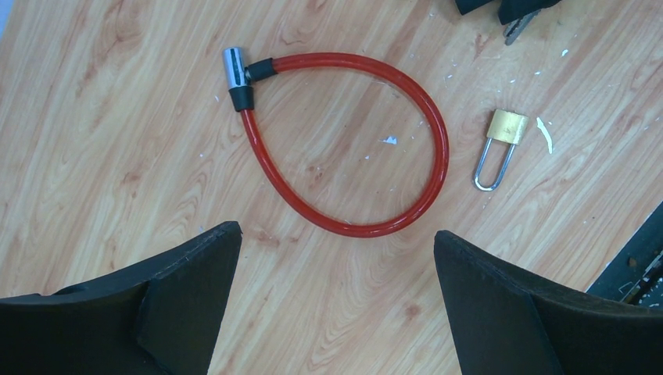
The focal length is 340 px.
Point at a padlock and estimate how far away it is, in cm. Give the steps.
Position in the image: (507, 126)
Edge pixels: (485, 190), (512, 112)
Size in pixels = √((512 - 485)² + (190 - 112)²) = 83 px
True size ≈ 7.3 cm
Depth = focal length × true size / size in pixels = 340 × 7.3 / 83 = 29.9 cm
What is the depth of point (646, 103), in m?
0.281
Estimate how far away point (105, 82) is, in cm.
39.0
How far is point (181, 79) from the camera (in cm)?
36.9
